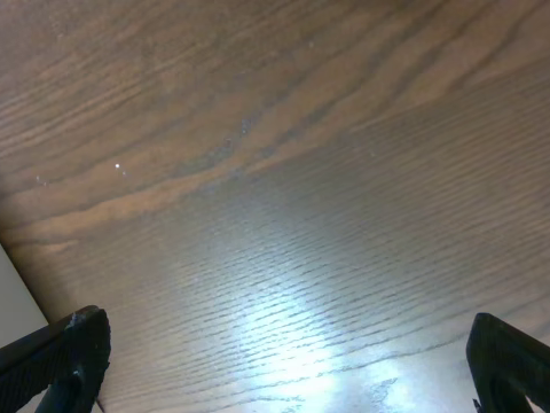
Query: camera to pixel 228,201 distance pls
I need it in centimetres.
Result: 26.1
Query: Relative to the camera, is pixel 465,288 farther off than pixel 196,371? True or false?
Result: False
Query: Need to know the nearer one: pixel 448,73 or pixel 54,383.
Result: pixel 54,383
